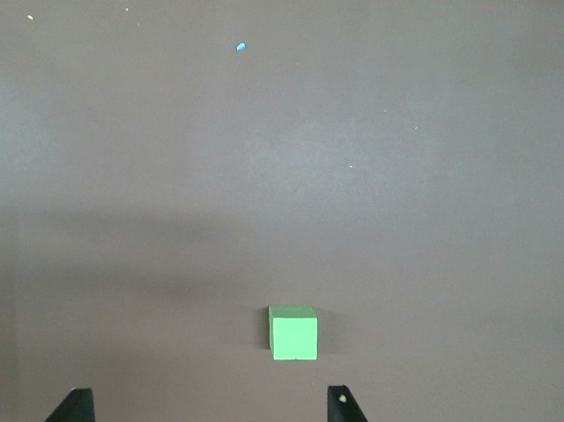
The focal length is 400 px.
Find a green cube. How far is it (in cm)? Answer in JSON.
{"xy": [293, 323], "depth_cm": 52.9}
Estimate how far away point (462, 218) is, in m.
0.558
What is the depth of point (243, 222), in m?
0.569
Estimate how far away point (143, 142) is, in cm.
55.7
